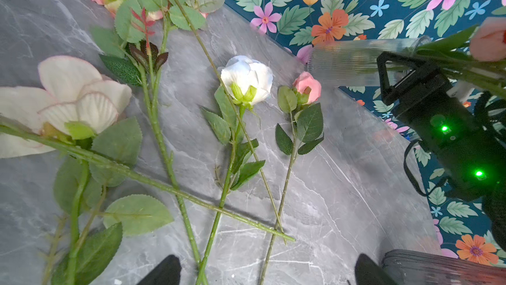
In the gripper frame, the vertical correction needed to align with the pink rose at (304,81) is 4 cm up.
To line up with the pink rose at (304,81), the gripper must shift right.
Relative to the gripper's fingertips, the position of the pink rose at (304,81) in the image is higher.
